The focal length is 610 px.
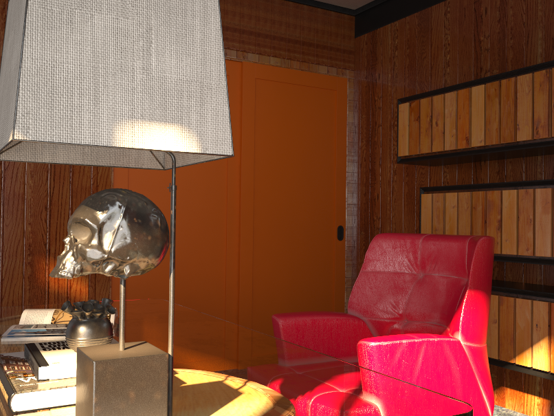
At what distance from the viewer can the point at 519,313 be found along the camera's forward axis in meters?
2.84

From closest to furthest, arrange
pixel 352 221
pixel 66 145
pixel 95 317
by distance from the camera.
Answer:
pixel 66 145, pixel 95 317, pixel 352 221

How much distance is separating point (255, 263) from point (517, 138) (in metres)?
1.93

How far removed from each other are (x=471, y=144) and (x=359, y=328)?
132 cm

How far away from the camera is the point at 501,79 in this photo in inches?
118

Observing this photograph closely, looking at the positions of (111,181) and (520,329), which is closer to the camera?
(520,329)

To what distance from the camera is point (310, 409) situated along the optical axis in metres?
1.16

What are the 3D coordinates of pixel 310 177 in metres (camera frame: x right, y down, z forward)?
(0.24, -0.22, 4.36)

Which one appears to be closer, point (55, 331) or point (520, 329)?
point (55, 331)

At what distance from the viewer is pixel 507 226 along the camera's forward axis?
292 centimetres

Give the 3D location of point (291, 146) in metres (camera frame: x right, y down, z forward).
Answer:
(0.10, -0.43, 4.29)

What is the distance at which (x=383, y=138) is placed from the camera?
4.23 metres

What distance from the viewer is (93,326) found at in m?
1.31

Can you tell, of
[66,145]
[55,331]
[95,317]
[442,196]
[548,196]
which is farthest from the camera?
[442,196]

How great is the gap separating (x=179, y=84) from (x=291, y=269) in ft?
11.2

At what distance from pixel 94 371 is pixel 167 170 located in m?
2.99

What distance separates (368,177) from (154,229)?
137 inches

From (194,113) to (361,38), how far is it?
3.79 metres

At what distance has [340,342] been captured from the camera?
89.6 inches

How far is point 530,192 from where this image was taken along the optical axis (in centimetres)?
281

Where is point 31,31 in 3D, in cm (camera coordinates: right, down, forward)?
(-32, -23, 82)

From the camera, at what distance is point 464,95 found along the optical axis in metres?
3.17

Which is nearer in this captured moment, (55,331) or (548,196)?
(55,331)
